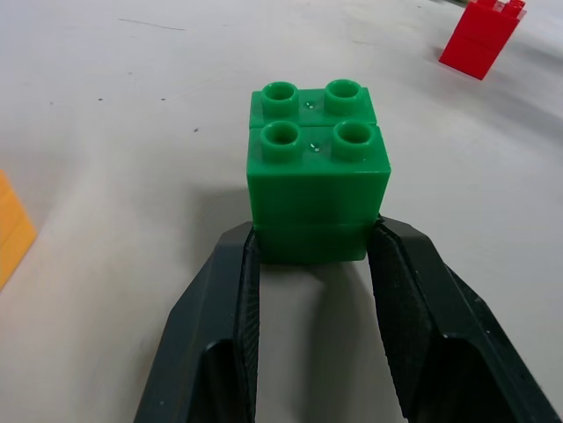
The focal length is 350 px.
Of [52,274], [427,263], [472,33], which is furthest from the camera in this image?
[472,33]

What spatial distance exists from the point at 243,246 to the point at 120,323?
0.037 meters

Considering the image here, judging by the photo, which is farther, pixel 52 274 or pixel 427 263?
pixel 52 274

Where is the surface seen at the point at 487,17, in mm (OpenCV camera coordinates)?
(117, -111, 194)

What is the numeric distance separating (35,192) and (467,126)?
0.192 m

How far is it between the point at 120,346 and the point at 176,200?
0.160 feet

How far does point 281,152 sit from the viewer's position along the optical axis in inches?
3.18

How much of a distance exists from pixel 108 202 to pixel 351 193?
0.078 meters

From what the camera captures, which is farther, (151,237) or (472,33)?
(472,33)

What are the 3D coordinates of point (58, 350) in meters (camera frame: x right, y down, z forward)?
(-0.053, 0.033, 0.082)

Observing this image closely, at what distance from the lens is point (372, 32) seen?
24.0cm

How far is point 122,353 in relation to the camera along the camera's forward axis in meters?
0.083

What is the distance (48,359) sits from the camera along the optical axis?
0.263ft

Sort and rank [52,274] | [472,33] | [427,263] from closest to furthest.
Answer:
[427,263] → [52,274] → [472,33]

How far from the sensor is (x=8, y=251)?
9.2 cm

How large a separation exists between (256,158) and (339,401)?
0.061 m

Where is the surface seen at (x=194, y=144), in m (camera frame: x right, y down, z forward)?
(-0.034, -0.027, 0.136)

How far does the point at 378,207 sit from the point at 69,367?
0.084m

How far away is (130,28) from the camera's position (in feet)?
0.634

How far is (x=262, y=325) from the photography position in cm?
9.0

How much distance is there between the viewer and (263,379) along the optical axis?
0.082 metres

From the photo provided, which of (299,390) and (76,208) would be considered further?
(76,208)

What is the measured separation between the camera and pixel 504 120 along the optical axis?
189 mm
